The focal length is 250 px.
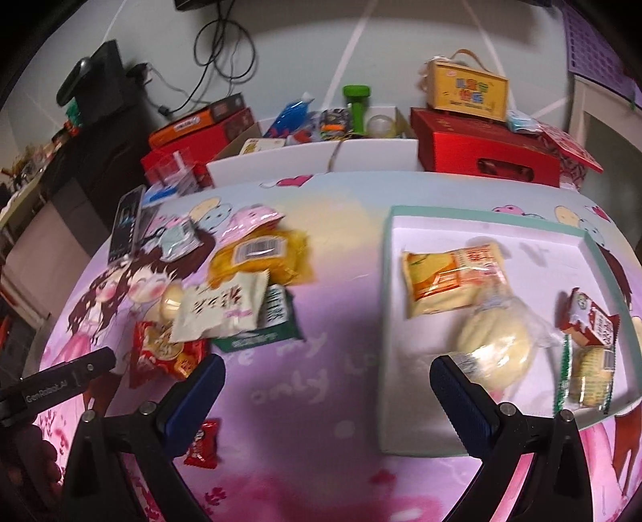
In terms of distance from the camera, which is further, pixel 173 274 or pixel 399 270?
pixel 173 274

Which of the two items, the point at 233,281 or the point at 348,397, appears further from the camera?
the point at 233,281

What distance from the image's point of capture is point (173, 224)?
35.9 cm

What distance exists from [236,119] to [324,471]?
0.724 metres

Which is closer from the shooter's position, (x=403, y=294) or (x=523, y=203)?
(x=403, y=294)

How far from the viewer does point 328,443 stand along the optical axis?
0.470 ft

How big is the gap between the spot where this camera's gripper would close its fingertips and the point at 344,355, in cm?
6.0

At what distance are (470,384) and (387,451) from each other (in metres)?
0.093

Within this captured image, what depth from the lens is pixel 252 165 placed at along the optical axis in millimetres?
414

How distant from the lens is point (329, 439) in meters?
0.145

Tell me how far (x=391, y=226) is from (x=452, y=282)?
96mm

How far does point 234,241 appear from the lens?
0.746ft

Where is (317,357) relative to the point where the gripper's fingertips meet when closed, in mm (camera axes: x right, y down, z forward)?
(-7, 21, 56)

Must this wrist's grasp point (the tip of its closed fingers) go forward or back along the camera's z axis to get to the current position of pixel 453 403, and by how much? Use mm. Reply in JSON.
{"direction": "back", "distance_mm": 51}

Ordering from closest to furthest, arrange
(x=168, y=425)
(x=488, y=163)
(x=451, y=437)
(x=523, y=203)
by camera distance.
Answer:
(x=168, y=425)
(x=451, y=437)
(x=523, y=203)
(x=488, y=163)

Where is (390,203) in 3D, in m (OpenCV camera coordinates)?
(0.084, -0.103, 0.298)

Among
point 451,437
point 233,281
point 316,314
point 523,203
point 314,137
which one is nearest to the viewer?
point 451,437

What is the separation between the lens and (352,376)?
0.565 ft

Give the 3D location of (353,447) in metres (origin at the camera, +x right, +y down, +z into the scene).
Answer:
(0.019, 0.110, 0.139)

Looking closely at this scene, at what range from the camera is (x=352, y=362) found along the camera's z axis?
17.9 cm

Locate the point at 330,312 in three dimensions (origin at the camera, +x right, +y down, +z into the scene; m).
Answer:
(0.005, 0.025, 0.211)

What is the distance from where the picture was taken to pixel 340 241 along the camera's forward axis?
0.264 metres

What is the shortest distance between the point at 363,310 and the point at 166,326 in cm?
18.6

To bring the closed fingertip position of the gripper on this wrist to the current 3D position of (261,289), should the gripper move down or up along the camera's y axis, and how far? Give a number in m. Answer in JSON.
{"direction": "up", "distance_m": 0.032}

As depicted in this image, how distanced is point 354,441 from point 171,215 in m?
0.449

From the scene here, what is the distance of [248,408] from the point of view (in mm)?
165

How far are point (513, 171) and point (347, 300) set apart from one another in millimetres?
460
